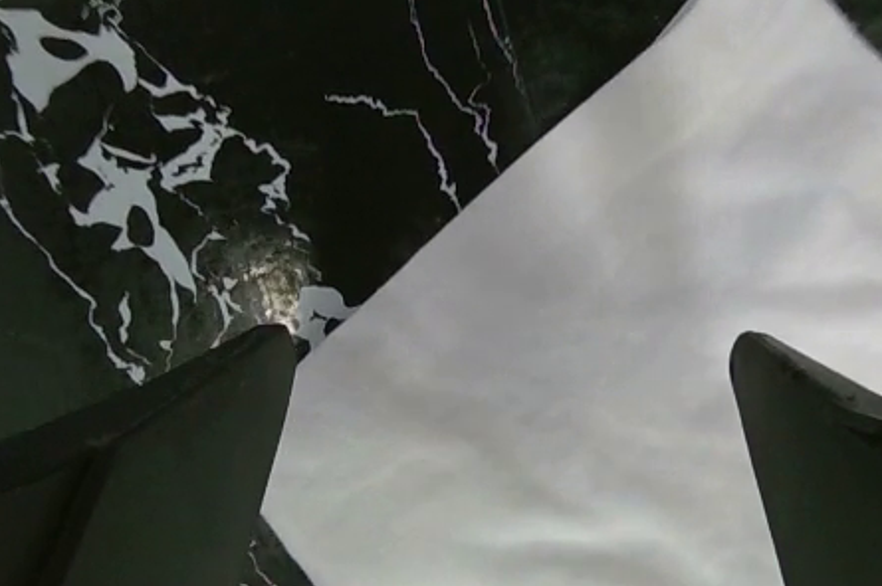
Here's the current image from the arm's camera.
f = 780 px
The gripper tips — how far from the white cloth seen at (512, 493) in m? No need to be exact. Digits only. 0.07
